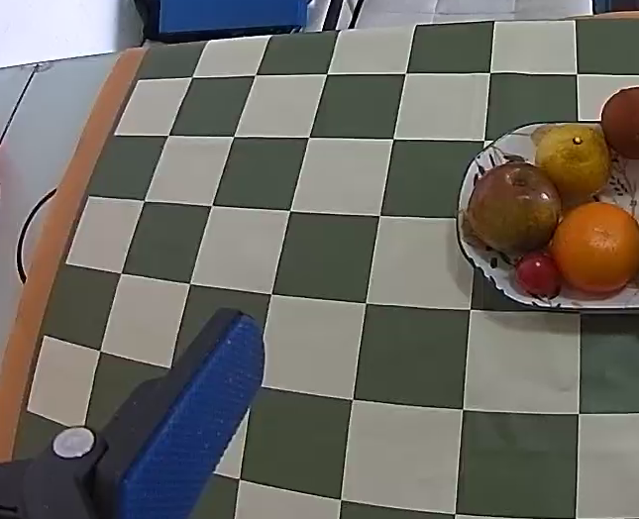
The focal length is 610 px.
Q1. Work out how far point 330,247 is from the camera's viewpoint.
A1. The distance between the camera and point 330,247 comes out to 494 mm.

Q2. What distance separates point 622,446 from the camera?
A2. Point 622,446 appears at a camera distance of 360 mm.

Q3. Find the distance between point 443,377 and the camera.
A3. Seen from the camera, point 443,377 lies at a depth of 421 mm.

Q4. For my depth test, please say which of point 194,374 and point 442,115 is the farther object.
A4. Measured from the camera, the farther of point 194,374 and point 442,115 is point 442,115.

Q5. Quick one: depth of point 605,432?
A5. The depth at point 605,432 is 367 mm.

